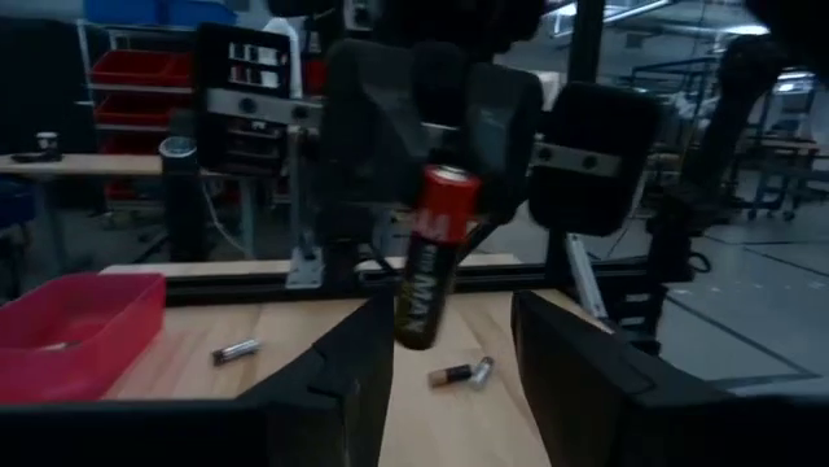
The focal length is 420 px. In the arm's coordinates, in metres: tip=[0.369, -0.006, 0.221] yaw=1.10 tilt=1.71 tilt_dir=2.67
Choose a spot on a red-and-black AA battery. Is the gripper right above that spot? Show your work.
Red-and-black AA battery: at (444, 213)
Where the gripper would land: (456, 310)
Offset right in the picture ≈ -0.004 m
Offset up in the picture ≈ -0.003 m
Picture right, in the arm's axes = (cos(yaw), sin(yaw)) = (cos(1.10), sin(1.10)) = (0.454, 0.891)
Picture up, in the arm's axes = (-sin(yaw), cos(yaw)) = (-0.891, 0.454)
Move = offset right · picture right + offset up · picture up = -0.004 · (0.454, 0.891) + (-0.003) · (-0.891, 0.454) = (0.001, -0.005) m
Goal = tip + move = (0.369, -0.006) + (0.001, -0.005) = (0.370, -0.011) m
Length of the move = √(0.001² + (-0.005)²) = 0.005 m
Lined up (within 0.02 m)? 0.005 < 0.02, so yes
